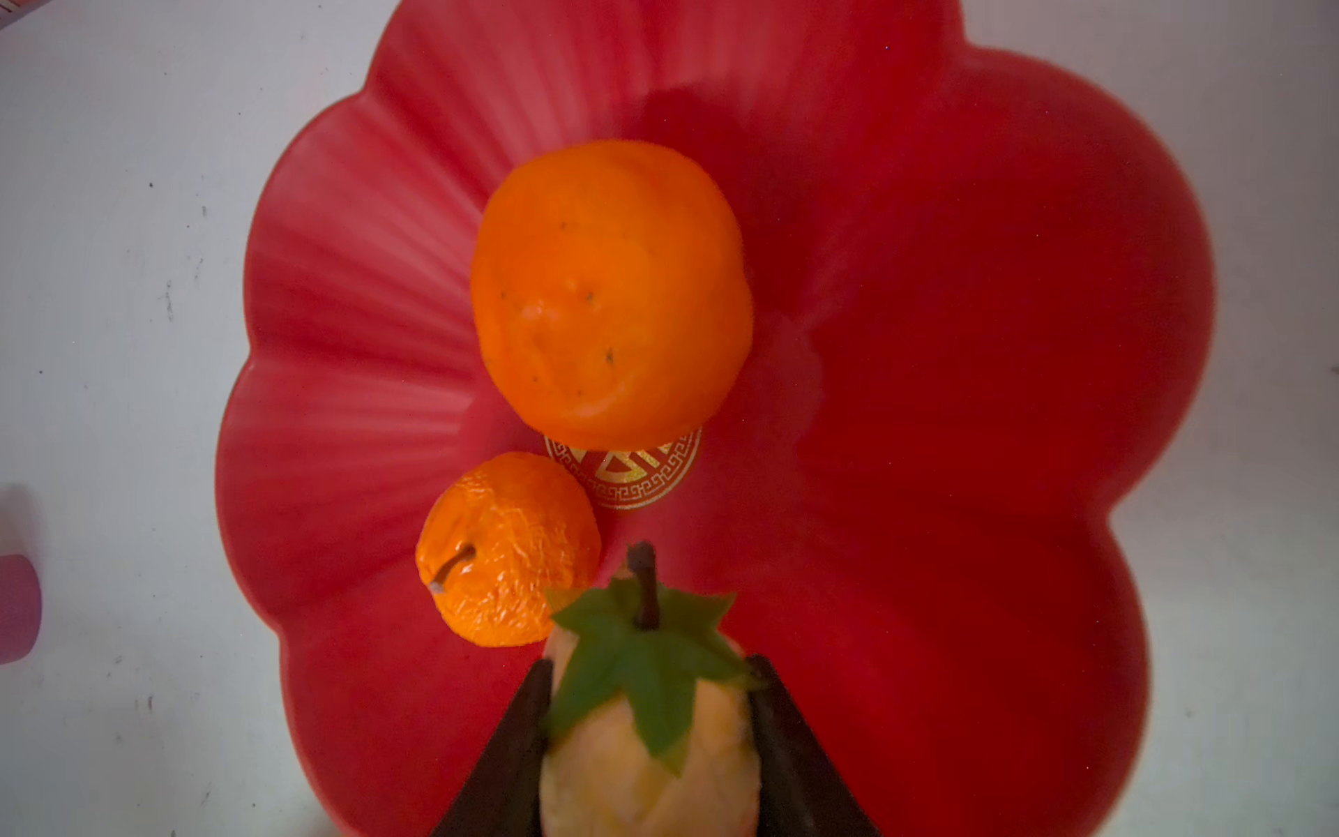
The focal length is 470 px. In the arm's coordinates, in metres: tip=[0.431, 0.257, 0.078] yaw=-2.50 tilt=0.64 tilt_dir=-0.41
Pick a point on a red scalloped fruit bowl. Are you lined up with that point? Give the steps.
Red scalloped fruit bowl: at (978, 242)
Spot straight below the gripper: (640, 684)
Error right in the image ≈ 0.068 m
Error up in the image ≈ 0.086 m
Image right, in the arm's axes = (cos(yaw), sin(yaw)) = (cos(-2.50), sin(-2.50)) = (-0.801, -0.598)
Image up, in the arm's axes = (-sin(yaw), cos(yaw)) = (0.598, -0.801)
Move = error right × image right + error up × image up = 0.068 × (-0.801, -0.598) + 0.086 × (0.598, -0.801) = (-0.003, -0.110) m
New position = tip + move = (0.431, 0.257) + (-0.003, -0.110) = (0.428, 0.147) m
Distance to move = √((-0.003)² + (-0.110)²) = 0.110 m
Lined up (within 0.02 m)? 0.110 ≥ 0.02, so no
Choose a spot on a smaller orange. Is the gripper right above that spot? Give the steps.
Smaller orange: at (509, 542)
Spot straight below the gripper: (640, 684)
Error right in the image ≈ -0.050 m
Error up in the image ≈ 0.020 m
Image right, in the arm's axes = (cos(yaw), sin(yaw)) = (cos(-2.50), sin(-2.50)) = (-0.801, -0.598)
Image up, in the arm's axes = (-sin(yaw), cos(yaw)) = (0.598, -0.801)
Move = error right × image right + error up × image up = -0.050 × (-0.801, -0.598) + 0.020 × (0.598, -0.801) = (0.052, 0.014) m
New position = tip + move = (0.431, 0.257) + (0.052, 0.014) = (0.483, 0.271) m
Distance to move = √(0.052² + 0.014²) = 0.054 m
Lined up (within 0.02 m)? 0.054 ≥ 0.02, so no
